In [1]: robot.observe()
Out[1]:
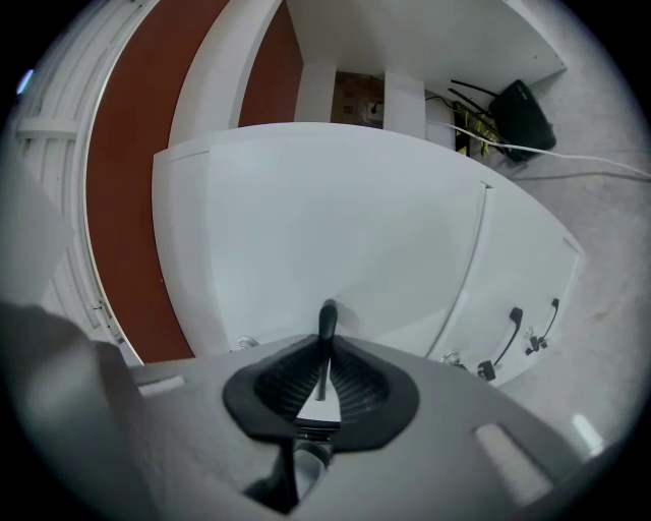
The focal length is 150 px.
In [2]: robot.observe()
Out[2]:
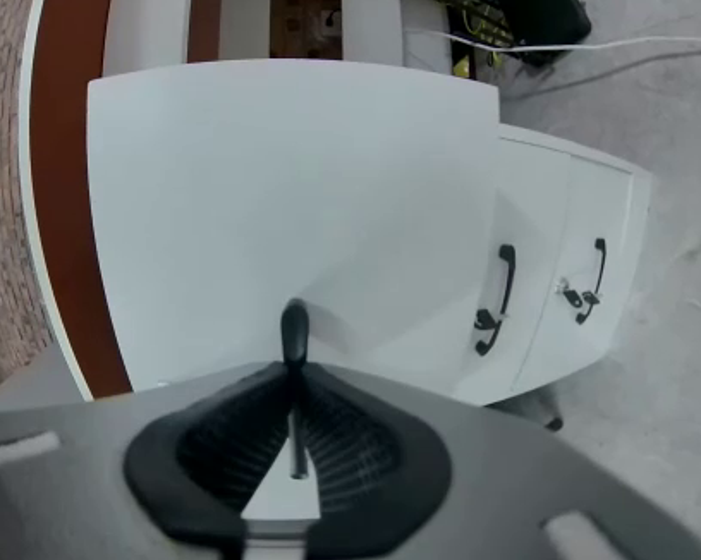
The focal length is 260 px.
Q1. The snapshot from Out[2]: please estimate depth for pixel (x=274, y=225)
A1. around 3.6 inches

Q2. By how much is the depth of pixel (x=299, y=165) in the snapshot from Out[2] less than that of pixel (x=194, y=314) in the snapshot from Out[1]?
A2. 1.6 inches

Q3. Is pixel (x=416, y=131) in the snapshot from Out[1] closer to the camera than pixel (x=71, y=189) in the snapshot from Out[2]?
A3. nope

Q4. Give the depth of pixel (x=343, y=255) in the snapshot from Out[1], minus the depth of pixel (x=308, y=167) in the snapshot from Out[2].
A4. 1.0 inches

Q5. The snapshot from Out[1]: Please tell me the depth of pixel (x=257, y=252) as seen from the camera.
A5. around 4.6 inches

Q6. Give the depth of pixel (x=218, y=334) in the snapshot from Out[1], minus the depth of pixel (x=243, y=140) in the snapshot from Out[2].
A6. 2.2 inches

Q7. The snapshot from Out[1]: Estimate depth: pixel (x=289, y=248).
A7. around 4.5 inches

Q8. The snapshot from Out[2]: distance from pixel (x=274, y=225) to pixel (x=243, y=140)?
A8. around 1.3 inches

